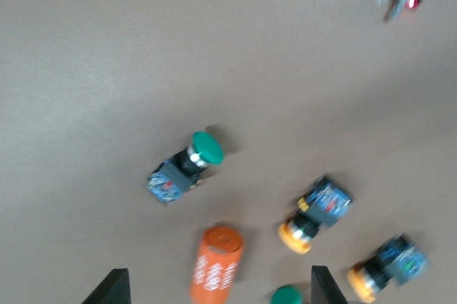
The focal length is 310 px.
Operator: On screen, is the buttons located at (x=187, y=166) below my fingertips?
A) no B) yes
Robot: A)
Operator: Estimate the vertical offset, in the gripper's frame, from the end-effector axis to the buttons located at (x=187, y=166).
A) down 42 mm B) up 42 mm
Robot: B)
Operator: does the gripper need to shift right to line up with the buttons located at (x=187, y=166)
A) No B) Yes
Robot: A)
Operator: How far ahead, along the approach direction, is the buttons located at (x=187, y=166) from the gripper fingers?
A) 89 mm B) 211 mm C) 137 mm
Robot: C)
